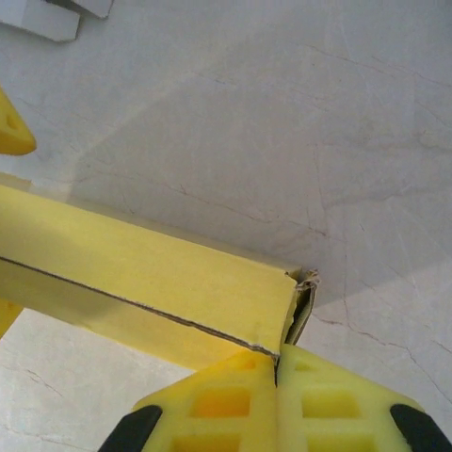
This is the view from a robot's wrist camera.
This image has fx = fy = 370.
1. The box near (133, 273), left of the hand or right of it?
left
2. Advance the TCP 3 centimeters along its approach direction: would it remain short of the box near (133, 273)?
no
